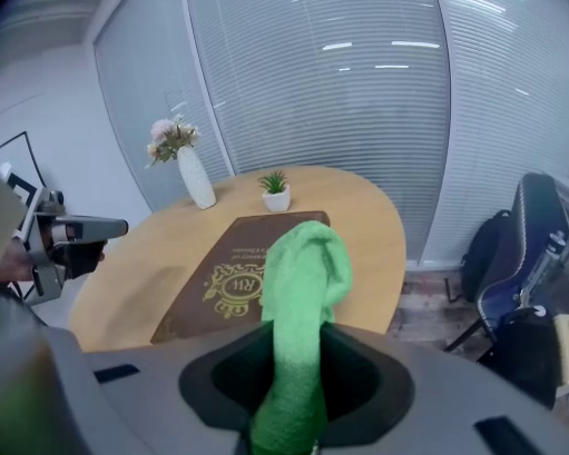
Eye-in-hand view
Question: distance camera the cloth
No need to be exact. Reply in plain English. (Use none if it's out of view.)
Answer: The camera is 4 inches from the cloth.

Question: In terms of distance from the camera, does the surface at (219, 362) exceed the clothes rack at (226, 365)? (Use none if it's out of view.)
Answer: none

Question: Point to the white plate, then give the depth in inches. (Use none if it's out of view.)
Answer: none

